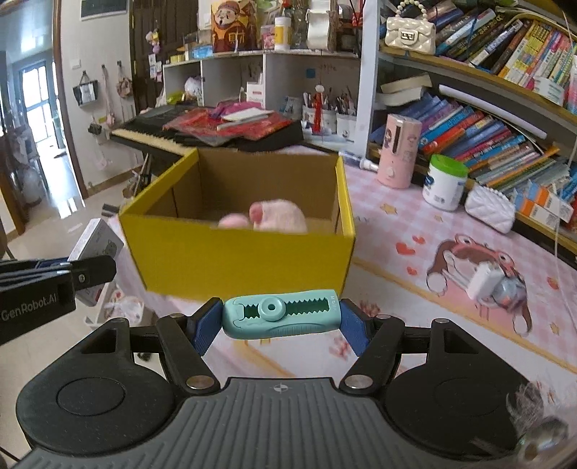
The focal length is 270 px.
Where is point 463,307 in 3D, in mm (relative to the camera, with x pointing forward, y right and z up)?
(305, 260, -95)

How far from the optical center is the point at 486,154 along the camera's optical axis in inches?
20.35

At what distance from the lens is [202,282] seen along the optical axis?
290mm

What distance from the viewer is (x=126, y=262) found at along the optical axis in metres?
0.475

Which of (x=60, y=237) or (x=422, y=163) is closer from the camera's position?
(x=422, y=163)

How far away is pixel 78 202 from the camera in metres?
2.095

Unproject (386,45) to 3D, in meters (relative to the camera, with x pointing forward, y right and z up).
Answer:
(0.509, 0.271, 0.492)

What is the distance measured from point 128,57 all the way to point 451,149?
2.711 m

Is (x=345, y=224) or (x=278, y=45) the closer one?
(x=345, y=224)

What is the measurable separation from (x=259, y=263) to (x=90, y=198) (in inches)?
104.59

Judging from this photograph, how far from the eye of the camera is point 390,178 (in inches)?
22.85

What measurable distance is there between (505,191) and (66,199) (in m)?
3.293

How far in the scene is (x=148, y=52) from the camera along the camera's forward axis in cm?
165.2

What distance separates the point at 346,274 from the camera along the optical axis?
0.829ft

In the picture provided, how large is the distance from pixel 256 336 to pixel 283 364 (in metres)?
0.145

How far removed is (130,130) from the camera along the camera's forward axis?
104.2 centimetres

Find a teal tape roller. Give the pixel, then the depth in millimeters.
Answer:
(281, 318), 134 millimeters

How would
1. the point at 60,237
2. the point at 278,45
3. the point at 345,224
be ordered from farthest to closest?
1. the point at 60,237
2. the point at 278,45
3. the point at 345,224
